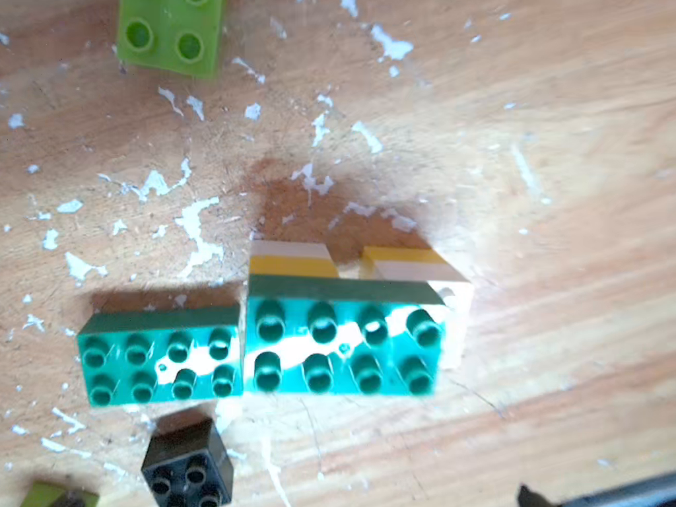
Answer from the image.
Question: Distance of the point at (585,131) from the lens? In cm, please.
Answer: 20

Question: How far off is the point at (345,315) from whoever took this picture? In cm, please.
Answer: 14

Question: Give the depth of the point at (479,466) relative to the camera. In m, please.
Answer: 0.24

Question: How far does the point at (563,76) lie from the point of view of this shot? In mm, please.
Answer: 188

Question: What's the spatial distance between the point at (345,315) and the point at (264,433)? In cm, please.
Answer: 11

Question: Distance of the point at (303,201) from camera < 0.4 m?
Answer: yep

